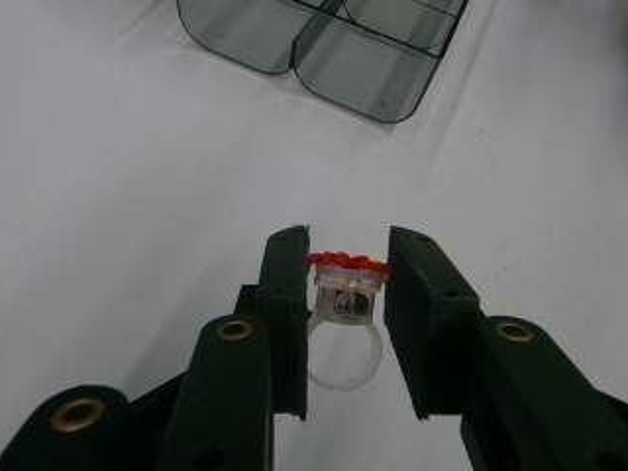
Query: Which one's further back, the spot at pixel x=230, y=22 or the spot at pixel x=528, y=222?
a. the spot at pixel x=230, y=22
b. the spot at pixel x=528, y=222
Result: a
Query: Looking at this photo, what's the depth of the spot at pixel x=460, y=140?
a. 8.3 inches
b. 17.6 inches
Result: a
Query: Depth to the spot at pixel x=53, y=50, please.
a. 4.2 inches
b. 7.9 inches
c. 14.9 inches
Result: b
